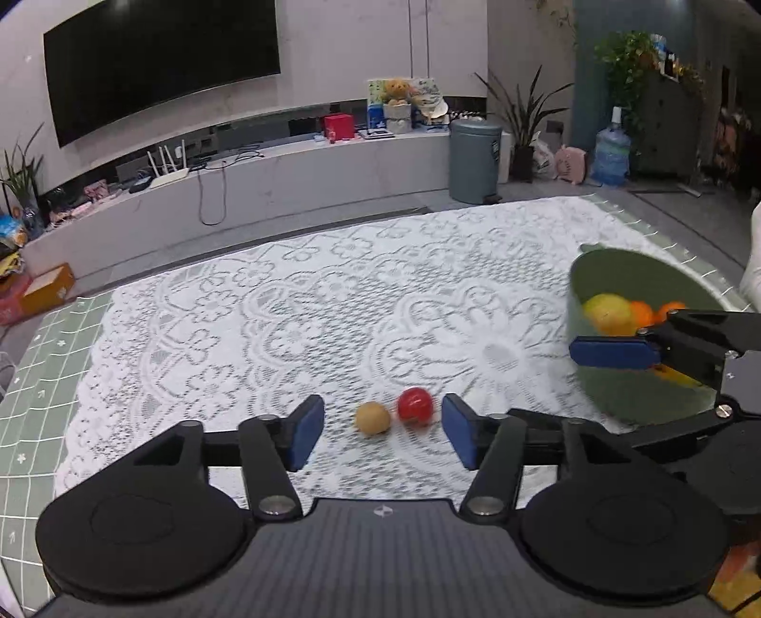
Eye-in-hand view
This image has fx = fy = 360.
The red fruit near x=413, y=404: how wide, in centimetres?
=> 2.7 centimetres
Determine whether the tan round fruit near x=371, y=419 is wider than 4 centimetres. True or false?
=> false
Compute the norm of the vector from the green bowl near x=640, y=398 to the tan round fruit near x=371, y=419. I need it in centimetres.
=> 20.6 centimetres
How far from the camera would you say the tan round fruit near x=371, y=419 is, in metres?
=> 0.253 metres
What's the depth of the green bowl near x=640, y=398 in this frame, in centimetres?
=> 20.7 centimetres
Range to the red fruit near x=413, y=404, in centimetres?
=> 25.8 centimetres
